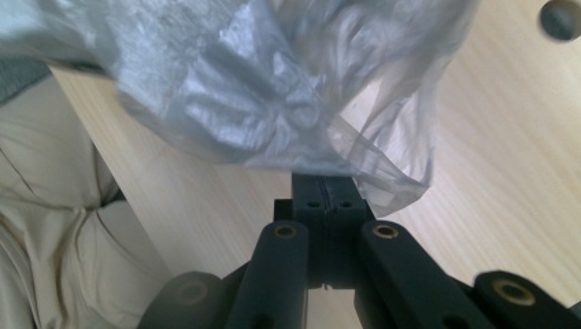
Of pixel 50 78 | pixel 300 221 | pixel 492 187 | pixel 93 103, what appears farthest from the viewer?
pixel 50 78

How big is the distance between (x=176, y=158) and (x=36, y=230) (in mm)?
230

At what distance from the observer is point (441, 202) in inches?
12.61

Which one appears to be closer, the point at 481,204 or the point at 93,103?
the point at 481,204

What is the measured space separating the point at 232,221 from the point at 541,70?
0.375 metres

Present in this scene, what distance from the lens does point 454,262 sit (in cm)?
31.8

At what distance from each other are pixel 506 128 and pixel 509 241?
0.399ft

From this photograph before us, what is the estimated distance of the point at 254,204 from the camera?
0.336 meters

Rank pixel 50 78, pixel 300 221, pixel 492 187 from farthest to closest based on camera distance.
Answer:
pixel 50 78, pixel 492 187, pixel 300 221

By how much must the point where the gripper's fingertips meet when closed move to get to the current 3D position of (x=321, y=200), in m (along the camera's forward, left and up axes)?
(-0.020, -0.001, -0.003)

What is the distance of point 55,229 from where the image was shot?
16.08 inches

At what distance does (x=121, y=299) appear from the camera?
38.9cm

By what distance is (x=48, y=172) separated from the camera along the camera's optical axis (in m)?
0.414

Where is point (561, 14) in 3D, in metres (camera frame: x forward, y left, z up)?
(0.319, -0.293, 0.162)

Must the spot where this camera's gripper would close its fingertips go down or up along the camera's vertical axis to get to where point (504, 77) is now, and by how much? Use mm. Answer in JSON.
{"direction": "up", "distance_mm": 103}

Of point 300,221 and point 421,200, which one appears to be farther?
point 421,200

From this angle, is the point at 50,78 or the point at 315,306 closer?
the point at 315,306

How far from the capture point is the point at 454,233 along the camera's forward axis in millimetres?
319

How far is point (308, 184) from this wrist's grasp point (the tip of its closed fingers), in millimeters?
3

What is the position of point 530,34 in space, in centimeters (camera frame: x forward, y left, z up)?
(31.9, -26.1, 14.1)

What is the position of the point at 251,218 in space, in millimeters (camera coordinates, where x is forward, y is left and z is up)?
(336, 43, -60)

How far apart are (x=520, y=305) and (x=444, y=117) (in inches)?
12.11

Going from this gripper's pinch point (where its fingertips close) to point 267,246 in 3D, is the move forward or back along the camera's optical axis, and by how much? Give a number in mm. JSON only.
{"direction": "back", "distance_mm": 43}

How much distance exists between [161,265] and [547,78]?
20.04 inches

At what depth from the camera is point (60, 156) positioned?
1.362 ft

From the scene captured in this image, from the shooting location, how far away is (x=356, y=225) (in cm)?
8.7

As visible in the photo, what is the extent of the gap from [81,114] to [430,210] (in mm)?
421
